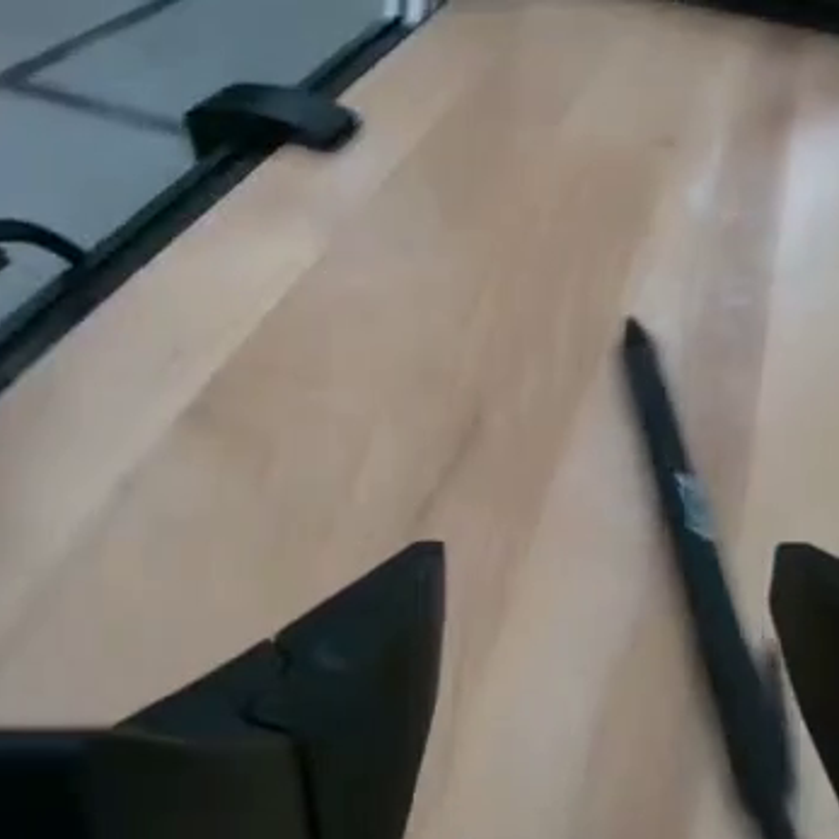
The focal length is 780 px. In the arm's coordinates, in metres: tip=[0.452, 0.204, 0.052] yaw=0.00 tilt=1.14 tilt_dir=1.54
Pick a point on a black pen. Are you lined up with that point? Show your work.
Black pen: at (753, 721)
Going straight down, the gripper lands at: (566, 736)
Offset right in the image ≈ 0.037 m
Offset up in the image ≈ 0.004 m
Image right, in the arm's axes = (cos(yaw), sin(yaw)) = (cos(0.00), sin(0.00)) = (1.000, 0.000)
Image up, in the arm's axes = (-sin(yaw), cos(yaw)) = (0.000, 1.000)
Move = offset right × image right + offset up × image up = 0.037 × (1.000, 0.000) + 0.004 × (0.000, 1.000) = (0.037, 0.004) m
Goal = tip + move = (0.452, 0.204) + (0.037, 0.004) = (0.489, 0.208) m
Distance to move = √(0.037² + 0.004²) = 0.037 m
Lined up (within 0.02 m)? 0.037 ≥ 0.02, so no
